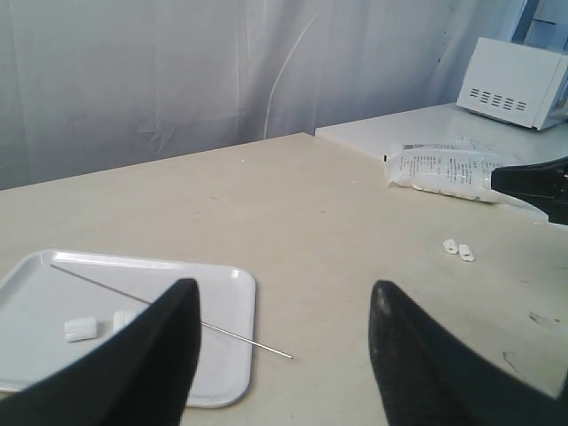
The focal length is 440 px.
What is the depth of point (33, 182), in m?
0.781
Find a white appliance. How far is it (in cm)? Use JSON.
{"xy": [519, 80], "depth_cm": 143.0}
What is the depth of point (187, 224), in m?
0.627
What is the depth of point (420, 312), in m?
0.098
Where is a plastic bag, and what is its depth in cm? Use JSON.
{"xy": [444, 169], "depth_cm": 85.0}
